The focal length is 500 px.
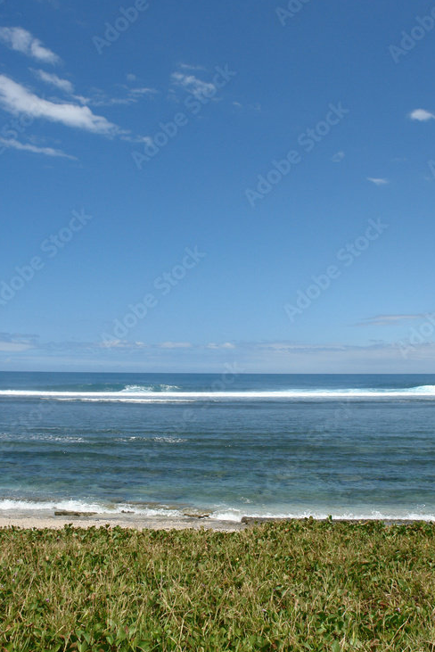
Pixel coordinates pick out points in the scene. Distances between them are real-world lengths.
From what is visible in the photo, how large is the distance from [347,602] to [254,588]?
95 cm

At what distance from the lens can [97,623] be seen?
14.0 feet

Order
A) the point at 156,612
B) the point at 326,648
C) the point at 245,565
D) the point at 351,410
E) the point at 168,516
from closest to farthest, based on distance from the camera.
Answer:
the point at 326,648 → the point at 156,612 → the point at 245,565 → the point at 168,516 → the point at 351,410

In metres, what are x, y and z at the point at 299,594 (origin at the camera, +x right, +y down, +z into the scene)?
(0.83, 2.72, 5.13)

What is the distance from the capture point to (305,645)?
3813 mm

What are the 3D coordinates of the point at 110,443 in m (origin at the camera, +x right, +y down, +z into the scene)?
(-5.86, 6.52, 27.77)

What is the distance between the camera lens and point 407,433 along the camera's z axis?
31.7 m

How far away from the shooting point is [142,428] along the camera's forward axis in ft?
113

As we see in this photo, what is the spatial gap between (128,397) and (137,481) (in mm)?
46211

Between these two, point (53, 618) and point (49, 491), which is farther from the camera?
point (49, 491)

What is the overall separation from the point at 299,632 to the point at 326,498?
1356cm

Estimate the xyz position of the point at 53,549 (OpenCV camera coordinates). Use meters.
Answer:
(-2.16, 2.98, 6.81)

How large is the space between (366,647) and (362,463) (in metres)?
19.5

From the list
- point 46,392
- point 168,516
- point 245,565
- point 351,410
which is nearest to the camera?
point 245,565

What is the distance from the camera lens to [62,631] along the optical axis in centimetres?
419

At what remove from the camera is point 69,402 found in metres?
56.4

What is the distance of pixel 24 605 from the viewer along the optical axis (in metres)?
4.64

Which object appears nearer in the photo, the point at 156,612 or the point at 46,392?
the point at 156,612

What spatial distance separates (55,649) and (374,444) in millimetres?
25738

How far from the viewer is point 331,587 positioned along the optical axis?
539 cm

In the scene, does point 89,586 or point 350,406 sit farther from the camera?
point 350,406

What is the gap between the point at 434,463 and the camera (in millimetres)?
22337

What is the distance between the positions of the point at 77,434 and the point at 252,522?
2037 cm
